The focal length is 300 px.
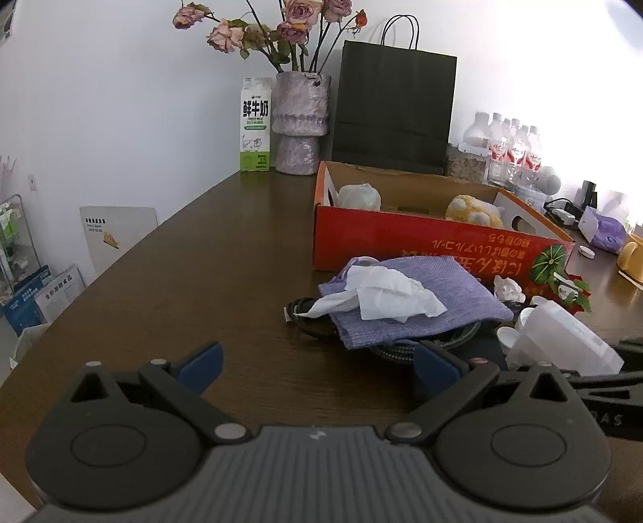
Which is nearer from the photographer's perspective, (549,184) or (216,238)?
(216,238)

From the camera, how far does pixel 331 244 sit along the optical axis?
0.952 ft

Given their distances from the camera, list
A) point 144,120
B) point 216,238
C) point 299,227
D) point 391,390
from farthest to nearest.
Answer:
point 144,120 > point 299,227 > point 216,238 > point 391,390

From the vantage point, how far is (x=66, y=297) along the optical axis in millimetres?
1010

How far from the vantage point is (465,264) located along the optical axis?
293mm

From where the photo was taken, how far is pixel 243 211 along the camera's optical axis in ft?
1.483

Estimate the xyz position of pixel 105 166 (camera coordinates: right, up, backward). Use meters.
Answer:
(-0.749, 0.359, -0.812)

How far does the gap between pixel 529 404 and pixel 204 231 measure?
39.4 cm

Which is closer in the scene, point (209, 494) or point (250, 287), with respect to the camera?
point (209, 494)

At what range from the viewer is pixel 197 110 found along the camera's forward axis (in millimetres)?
706

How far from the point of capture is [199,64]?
63.7 centimetres

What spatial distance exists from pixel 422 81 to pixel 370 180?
29.1 centimetres

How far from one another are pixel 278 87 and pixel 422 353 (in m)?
0.640

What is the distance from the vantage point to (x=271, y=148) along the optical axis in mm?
673

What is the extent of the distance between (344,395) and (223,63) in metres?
0.821

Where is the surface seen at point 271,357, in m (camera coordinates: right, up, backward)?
(-0.035, -0.064, -0.210)

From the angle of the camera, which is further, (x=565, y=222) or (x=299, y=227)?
(x=565, y=222)

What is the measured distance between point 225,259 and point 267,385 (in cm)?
17.6

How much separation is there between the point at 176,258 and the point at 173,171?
0.629 m

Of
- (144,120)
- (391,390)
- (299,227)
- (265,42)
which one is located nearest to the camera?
(391,390)

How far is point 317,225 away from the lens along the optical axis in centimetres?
28.0

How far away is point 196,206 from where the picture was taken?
0.463 meters

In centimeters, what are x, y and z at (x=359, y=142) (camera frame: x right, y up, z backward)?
(8.7, 27.5, -61.0)
